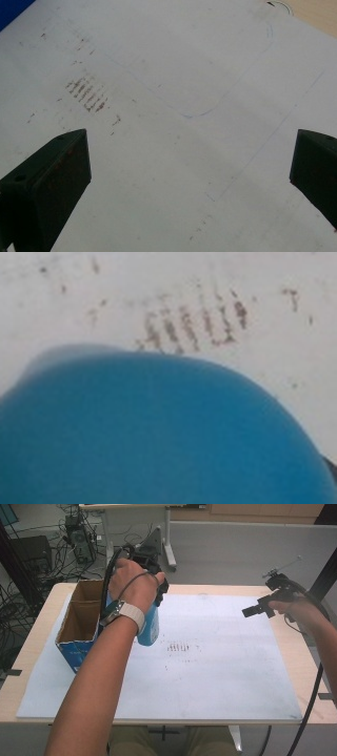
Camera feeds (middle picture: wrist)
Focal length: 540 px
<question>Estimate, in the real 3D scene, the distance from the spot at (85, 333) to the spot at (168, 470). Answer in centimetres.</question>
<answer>27.5</answer>
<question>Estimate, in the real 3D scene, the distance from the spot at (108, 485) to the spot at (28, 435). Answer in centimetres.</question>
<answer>1.3</answer>
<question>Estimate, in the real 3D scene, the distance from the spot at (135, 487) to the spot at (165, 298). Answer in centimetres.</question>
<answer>28.7</answer>
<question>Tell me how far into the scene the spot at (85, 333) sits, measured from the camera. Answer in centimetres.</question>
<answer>33.8</answer>
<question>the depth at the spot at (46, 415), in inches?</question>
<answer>2.9</answer>
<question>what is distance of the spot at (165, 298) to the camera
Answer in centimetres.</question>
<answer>34.8</answer>
